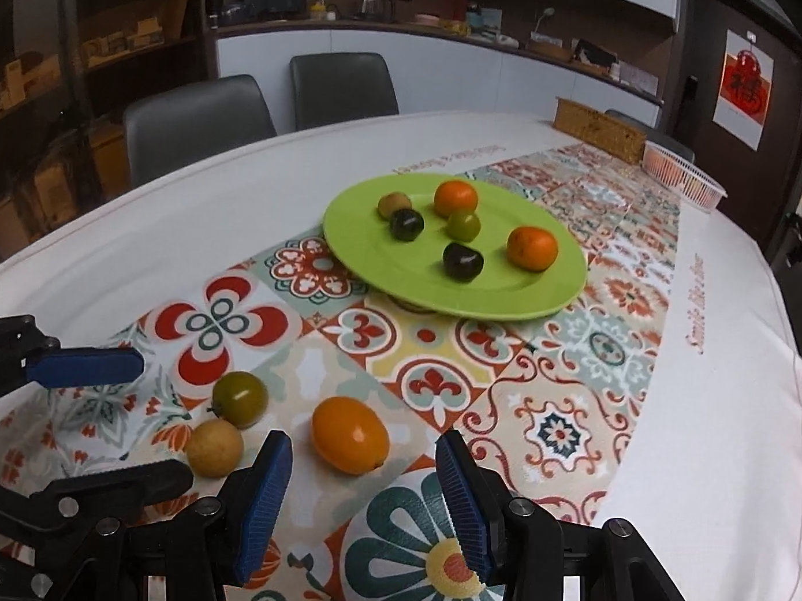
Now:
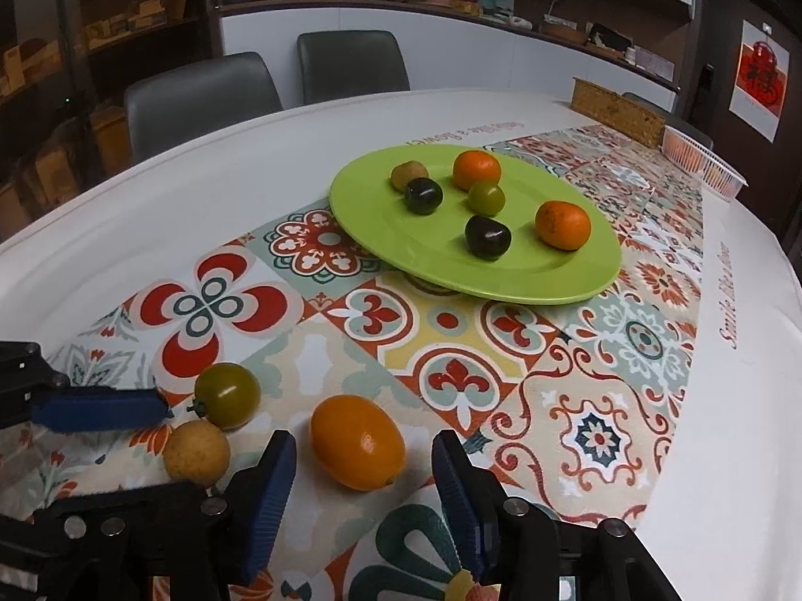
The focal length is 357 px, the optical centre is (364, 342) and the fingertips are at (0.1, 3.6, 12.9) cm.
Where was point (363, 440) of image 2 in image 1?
[356, 434]
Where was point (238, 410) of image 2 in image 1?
[250, 410]
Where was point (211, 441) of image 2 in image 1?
[229, 436]
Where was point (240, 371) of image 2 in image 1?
[251, 378]
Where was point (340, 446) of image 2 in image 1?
[337, 438]
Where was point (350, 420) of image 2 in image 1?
[344, 417]
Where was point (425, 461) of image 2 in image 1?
[407, 452]
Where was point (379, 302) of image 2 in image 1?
[367, 320]
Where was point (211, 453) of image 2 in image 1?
[229, 445]
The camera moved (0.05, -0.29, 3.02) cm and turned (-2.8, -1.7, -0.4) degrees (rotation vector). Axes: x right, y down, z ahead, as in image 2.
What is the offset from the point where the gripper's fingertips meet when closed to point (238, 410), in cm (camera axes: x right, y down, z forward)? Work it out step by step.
Match in image 1: (250, 410)
Lens distortion: small
Corrected for the turn = (250, 410) rotated by (2.8, 1.7, 0.4) degrees = (262, 391)
Parallax in x = 262 - 238 = 24 px
Pixels from centre = 262 - 364 = -102 px
Depth = (focal length * move right - pixels from centre * move ahead) / parallax = (357 * 0.05 - (-102) * 3.02) / 24 = (17.85 - (-308.04)) / 24 = 325.89 / 24 = 13.6 cm
Right of the camera ~ -5.1 cm
Down from the camera ~ 2.7 cm
From the fingertips = (right, down, depth) - fingertips = (-5.1, 2.7, 13.6) - (0.1, 3.6, 12.9) = (-5.2, -0.9, 0.7) cm
If I closed now, would that point be between the fingertips? no
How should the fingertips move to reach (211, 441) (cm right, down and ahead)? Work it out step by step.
Match in image 1: (229, 436)
Lens distortion: noticeable, but triangulation still works here
Corrected for the turn = (229, 436) rotated by (2.8, 1.7, 0.4) degrees = (242, 416)
Parallax in x = 242 - 211 = 31 px
Pixels from centre = 242 - 364 = -122 px
Depth = (focal length * move right - pixels from centre * move ahead) / parallax = (357 * 0.05 - (-122) * 3.02) / 31 = (17.85 - (-368.44)) / 31 = 386.29 / 31 = 12.5 cm
Right of the camera ~ -5.9 cm
Down from the camera ~ 3.8 cm
From the fingertips = (right, down, depth) - fingertips = (-5.9, 3.8, 12.5) - (0.1, 3.6, 12.9) = (-6.0, 0.2, -0.4) cm
If I closed now, would that point be between the fingertips? no
